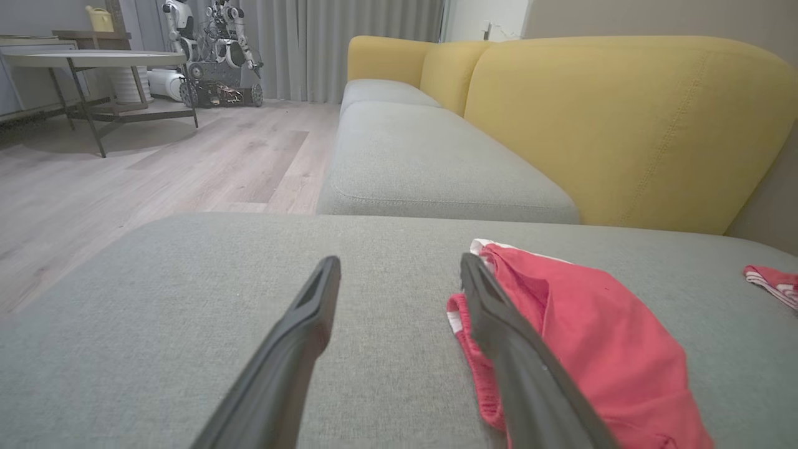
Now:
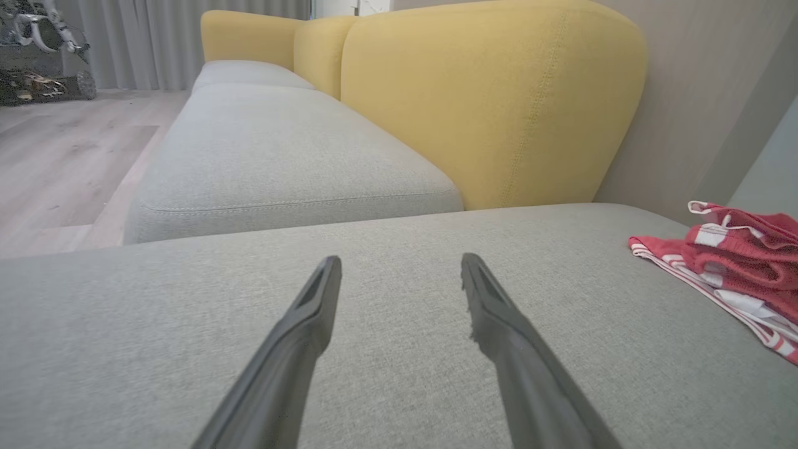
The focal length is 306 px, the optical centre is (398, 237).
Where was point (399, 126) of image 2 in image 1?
[522, 146]
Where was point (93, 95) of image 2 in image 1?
[260, 103]
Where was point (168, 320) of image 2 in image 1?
[393, 257]
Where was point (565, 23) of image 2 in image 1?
[705, 64]
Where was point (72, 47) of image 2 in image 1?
[251, 65]
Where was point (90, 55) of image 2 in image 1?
[261, 71]
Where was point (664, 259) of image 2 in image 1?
[778, 288]
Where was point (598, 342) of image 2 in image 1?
[691, 328]
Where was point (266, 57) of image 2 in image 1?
[398, 76]
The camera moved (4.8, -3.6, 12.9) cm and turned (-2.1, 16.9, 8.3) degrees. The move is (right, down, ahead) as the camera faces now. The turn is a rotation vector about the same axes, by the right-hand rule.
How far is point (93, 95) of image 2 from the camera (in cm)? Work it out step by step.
Match in image 1: (260, 103)
Lens distortion: too large to triangulate
Estimated depth ≈ 218.7 cm
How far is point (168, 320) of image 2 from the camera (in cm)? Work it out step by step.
Match in image 1: (393, 257)
Lens distortion: small
Corrected for the turn = (393, 257) rotated by (2.1, -16.9, -8.3) degrees = (302, 254)
Shift in x = 302 - 168 = 134 px
Pixels from centre = 302 - 398 = -96 px
Depth = (focal length * move right - pixels from centre * move ahead) / shift = (306 * 4.8 - (-96) * 12.9) / 134 = (1468.8 - (-1238.4)) / 134 = 2707.2 / 134 = 20.2 cm
